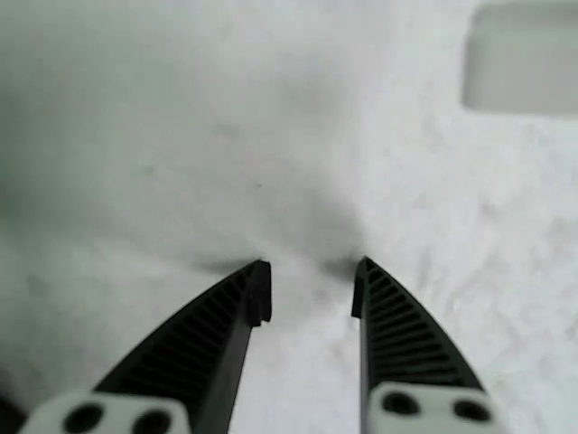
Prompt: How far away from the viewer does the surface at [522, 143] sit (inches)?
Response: Relative to the camera, the surface at [522, 143] sits at a depth of 5.7 inches.

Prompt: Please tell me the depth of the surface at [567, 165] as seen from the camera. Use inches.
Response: The distance between the camera and the surface at [567, 165] comes out to 5.8 inches.

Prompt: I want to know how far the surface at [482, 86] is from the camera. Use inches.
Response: In camera coordinates, the surface at [482, 86] has a depth of 5.4 inches.

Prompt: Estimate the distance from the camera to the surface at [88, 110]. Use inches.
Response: The picture puts the surface at [88, 110] at a depth of 5.5 inches.

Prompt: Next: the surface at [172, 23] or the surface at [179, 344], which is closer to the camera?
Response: When the surface at [172, 23] and the surface at [179, 344] are compared by distance to the camera, the closer is the surface at [179, 344].

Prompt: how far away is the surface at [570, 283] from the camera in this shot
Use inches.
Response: The distance between the lens and the surface at [570, 283] is 6.7 inches.

